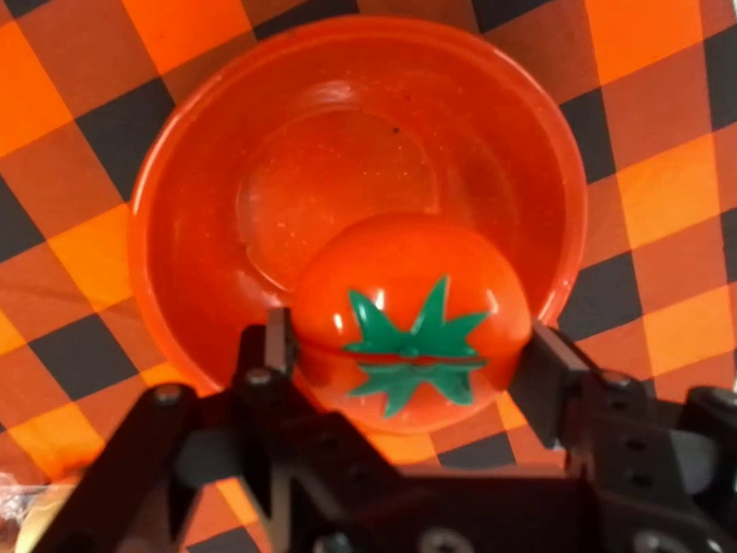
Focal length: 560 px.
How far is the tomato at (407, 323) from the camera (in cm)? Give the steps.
True size ~ 6.0 cm
Edges: (300, 277), (513, 370)
Size in pixels = sqrt((513 - 300)**2 + (370 - 277)**2) = 232 px
Distance = focal length * true size / size in pixels = 560 * 6.0 / 232 = 14.5 cm
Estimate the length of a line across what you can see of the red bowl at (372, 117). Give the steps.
True size ~ 14.9 cm
Edges: (129, 231), (575, 144)
Size in pixels = sqrt((575 - 129)**2 + (231 - 144)**2) = 454 px
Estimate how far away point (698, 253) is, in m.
0.259
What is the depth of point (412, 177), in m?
0.239
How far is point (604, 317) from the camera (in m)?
0.274
